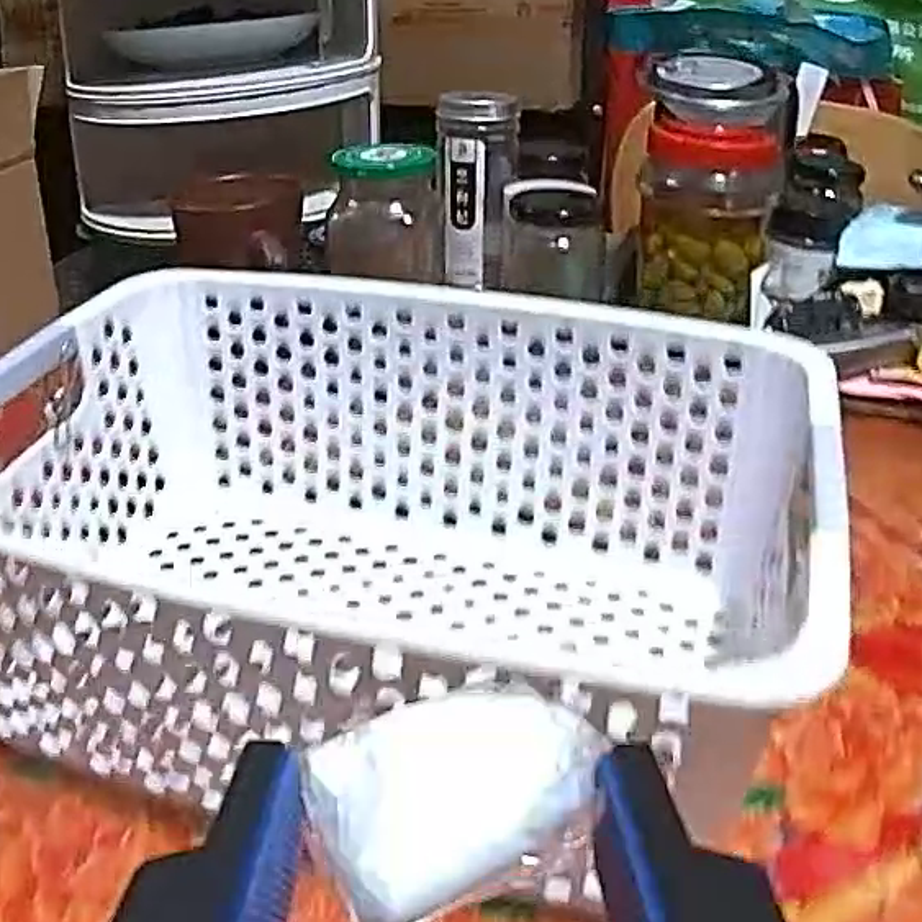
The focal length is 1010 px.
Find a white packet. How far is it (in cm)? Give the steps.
Location: (449, 808)
Edge pixels: (442, 697), (479, 903)
Size in pixels = sqrt((479 - 442)**2 + (903 - 697)**2) = 209 px
Real size ~ 2.6 cm
Distance = focal length * real size / size in pixels = 1010 * 2.6 / 209 = 12.6 cm
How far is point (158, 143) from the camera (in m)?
0.595
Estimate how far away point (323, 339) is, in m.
0.394
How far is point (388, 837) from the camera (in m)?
0.115
